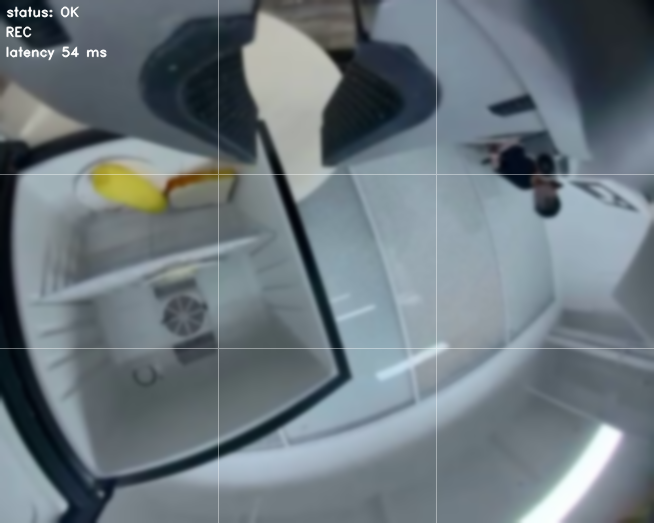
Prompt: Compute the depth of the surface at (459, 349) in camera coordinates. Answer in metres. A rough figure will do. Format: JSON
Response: {"answer_m": 1.5}

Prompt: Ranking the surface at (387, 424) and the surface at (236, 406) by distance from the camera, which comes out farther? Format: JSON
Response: {"answer": "surface at (387, 424)"}

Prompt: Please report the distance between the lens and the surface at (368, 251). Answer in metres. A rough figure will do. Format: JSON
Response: {"answer_m": 1.4}

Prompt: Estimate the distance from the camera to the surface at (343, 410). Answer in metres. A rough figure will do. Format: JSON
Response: {"answer_m": 1.3}

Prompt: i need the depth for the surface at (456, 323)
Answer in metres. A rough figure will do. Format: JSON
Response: {"answer_m": 1.5}

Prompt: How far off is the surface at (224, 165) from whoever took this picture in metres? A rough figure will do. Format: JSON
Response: {"answer_m": 0.3}

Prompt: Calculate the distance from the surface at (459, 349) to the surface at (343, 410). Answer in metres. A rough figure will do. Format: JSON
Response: {"answer_m": 1.1}

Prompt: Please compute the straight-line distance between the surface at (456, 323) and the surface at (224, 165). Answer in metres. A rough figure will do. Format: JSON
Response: {"answer_m": 1.9}

